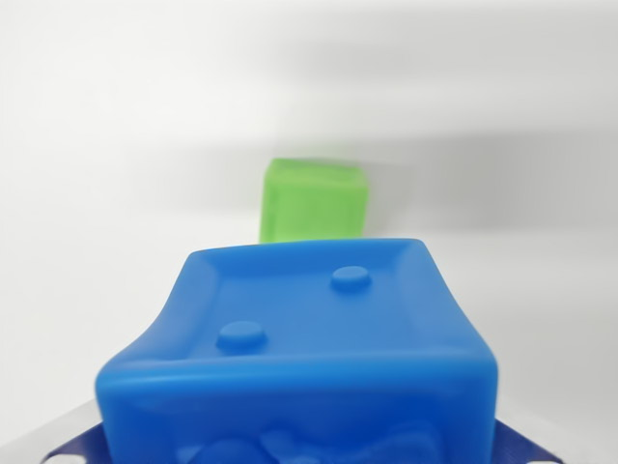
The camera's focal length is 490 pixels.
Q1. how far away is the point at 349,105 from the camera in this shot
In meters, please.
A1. 0.286 m

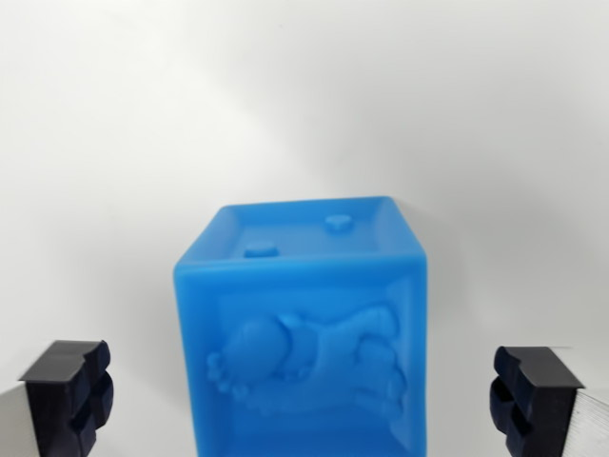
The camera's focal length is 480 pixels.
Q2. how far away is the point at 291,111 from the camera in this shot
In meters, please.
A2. 0.144 m

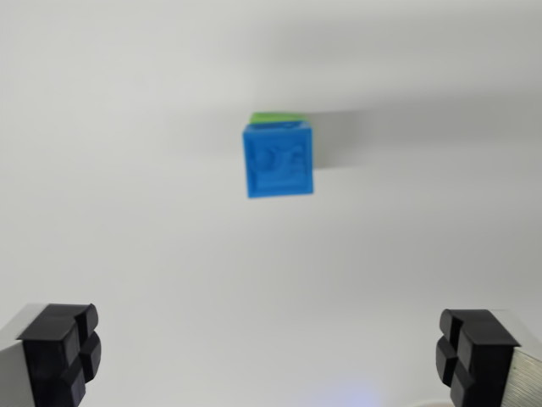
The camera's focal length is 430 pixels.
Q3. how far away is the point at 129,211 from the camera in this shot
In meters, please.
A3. 0.459 m

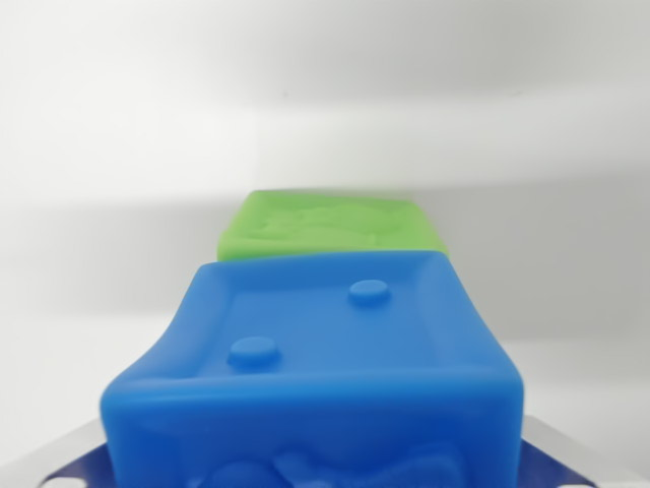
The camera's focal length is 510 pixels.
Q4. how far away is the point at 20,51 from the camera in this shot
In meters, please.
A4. 0.154 m

